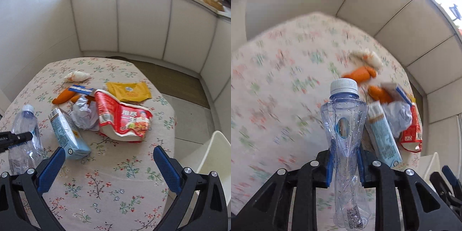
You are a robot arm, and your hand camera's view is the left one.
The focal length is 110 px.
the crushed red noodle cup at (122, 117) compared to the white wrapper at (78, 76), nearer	crushed red noodle cup
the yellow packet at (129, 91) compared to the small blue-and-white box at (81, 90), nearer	small blue-and-white box
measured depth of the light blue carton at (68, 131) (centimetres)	19
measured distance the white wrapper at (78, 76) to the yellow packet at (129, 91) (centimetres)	17
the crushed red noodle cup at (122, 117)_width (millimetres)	106
